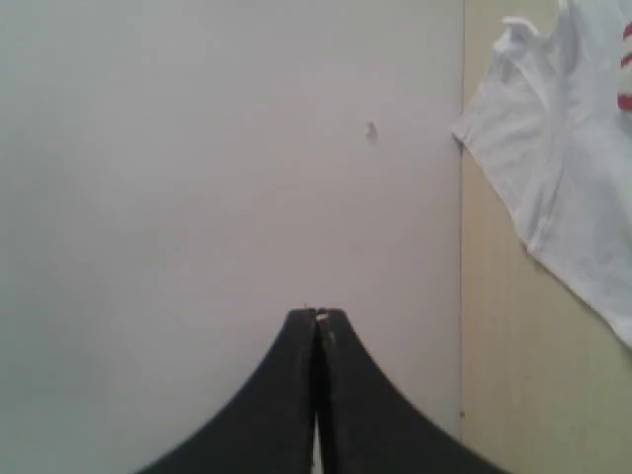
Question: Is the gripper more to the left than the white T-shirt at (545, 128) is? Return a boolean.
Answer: True

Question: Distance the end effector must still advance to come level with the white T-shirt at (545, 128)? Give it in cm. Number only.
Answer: 37.9

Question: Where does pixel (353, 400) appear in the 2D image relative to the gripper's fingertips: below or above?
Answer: Below

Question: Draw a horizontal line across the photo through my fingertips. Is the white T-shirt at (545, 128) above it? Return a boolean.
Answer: True

